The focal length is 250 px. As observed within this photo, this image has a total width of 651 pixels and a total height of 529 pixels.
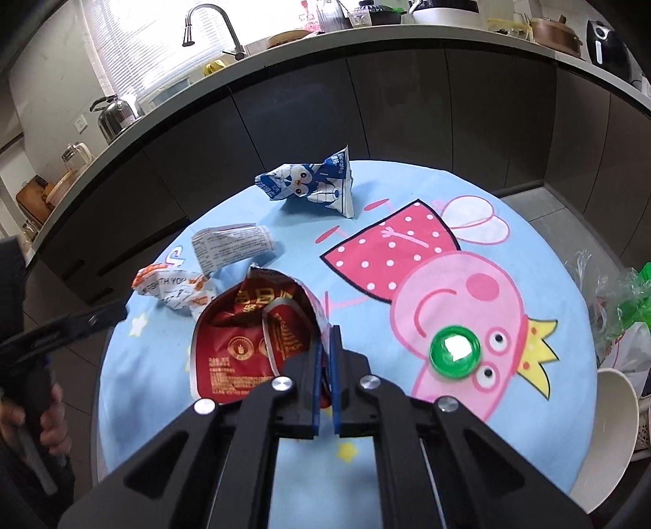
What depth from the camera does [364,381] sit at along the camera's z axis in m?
0.080

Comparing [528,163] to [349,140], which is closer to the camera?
[349,140]

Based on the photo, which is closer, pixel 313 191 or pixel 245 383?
pixel 245 383

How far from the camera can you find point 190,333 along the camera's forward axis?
0.229 m

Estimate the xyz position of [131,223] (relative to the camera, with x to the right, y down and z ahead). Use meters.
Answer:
(-0.756, -0.183, 0.744)

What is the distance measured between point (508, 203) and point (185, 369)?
1.325 meters

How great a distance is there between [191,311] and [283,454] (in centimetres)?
16.3

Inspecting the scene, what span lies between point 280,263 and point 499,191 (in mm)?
1180

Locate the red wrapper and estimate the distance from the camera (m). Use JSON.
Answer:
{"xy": [244, 346], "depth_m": 0.134}

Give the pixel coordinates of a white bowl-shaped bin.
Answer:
(610, 431)

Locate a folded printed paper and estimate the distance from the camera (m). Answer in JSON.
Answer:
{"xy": [232, 246], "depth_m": 0.235}

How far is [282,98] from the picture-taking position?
57.8 cm

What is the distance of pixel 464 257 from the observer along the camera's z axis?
19.5 centimetres

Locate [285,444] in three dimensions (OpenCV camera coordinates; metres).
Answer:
(-0.029, 0.120, 0.141)

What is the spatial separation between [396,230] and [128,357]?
0.352 meters

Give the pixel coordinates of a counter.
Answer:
(366, 45)

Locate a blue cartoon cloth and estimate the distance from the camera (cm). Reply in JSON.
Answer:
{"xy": [407, 195], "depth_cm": 26.8}

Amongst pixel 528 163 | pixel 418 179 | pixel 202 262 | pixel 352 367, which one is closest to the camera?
pixel 352 367

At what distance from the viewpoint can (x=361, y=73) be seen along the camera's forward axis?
55.0 centimetres

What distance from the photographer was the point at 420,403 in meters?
0.074

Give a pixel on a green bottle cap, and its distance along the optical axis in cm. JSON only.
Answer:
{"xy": [455, 350], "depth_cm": 14.9}

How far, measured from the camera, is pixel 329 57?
1.660ft

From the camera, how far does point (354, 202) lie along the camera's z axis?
284mm
